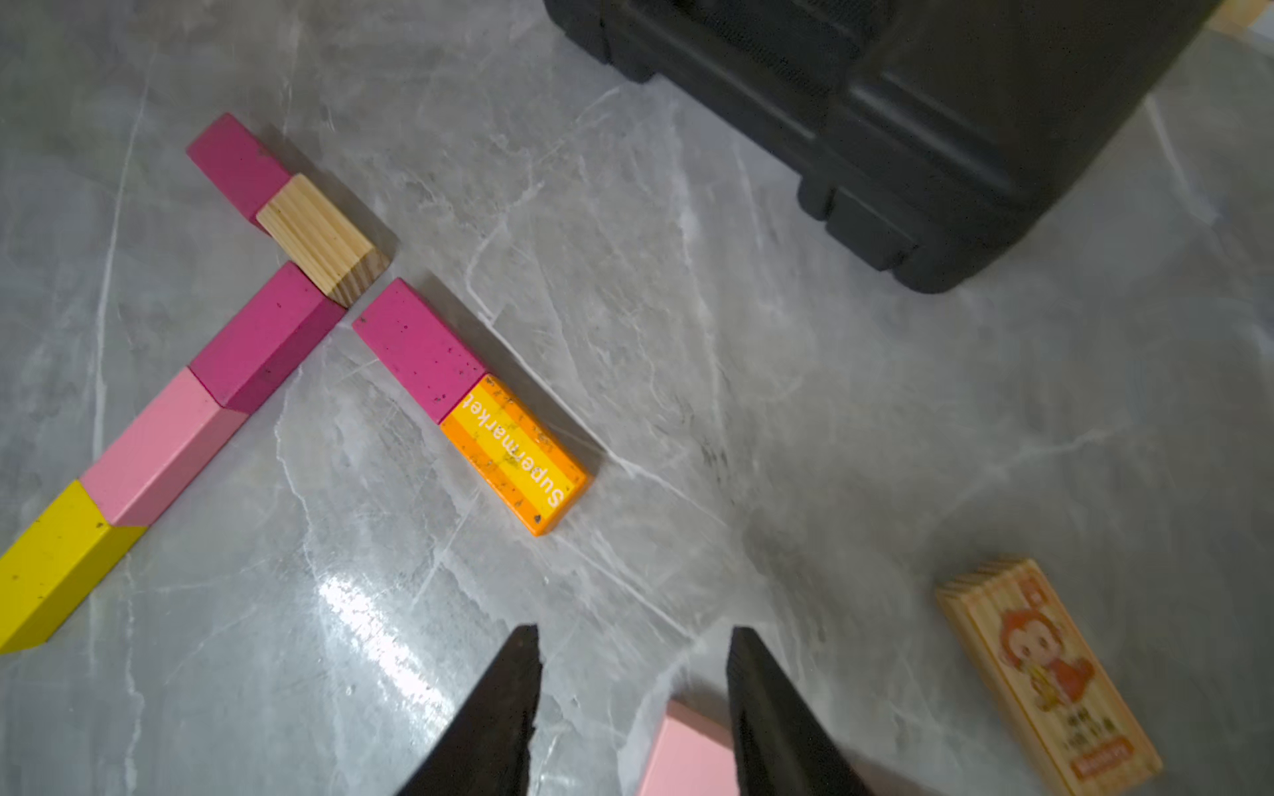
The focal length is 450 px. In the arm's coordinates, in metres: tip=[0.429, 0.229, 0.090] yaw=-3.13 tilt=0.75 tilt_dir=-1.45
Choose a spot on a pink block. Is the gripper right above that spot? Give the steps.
Pink block: at (688, 751)
Going straight down, the gripper lands at: (655, 602)
Offset right in the picture ≈ 0.011 m
Offset up in the picture ≈ -0.040 m
Picture right, in the arm's axes = (cos(yaw), sin(yaw)) = (cos(-3.13), sin(-3.13)) = (-1.000, -0.012)
Picture up, in the arm's axes = (-sin(yaw), cos(yaw)) = (0.012, -1.000)
Move = offset right × picture right + offset up × picture up = 0.011 × (-1.000, -0.012) + (-0.040) × (0.012, -1.000) = (-0.011, 0.040) m
New position = tip + move = (0.429, 0.229) + (-0.011, 0.040) = (0.418, 0.269) m
Length of the move = √((-0.011)² + 0.040²) = 0.041 m
Lined up (within 0.02 m)? 0.041 ≥ 0.02, so no
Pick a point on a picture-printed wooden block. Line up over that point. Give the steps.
Picture-printed wooden block: at (1046, 678)
Going straight down, the gripper lands at: (655, 602)
Offset right in the picture ≈ 0.121 m
Offset up in the picture ≈ -0.016 m
Picture right, in the arm's axes = (cos(yaw), sin(yaw)) = (cos(-3.13), sin(-3.13)) = (-1.000, -0.012)
Picture up, in the arm's axes = (-sin(yaw), cos(yaw)) = (0.012, -1.000)
Move = offset right × picture right + offset up × picture up = 0.121 × (-1.000, -0.012) + (-0.016) × (0.012, -1.000) = (-0.121, 0.015) m
New position = tip + move = (0.429, 0.229) + (-0.121, 0.015) = (0.308, 0.244) m
Length of the move = √((-0.121)² + 0.015²) = 0.122 m
Already lined up (within 0.02 m)? 0.122 ≥ 0.02, so no
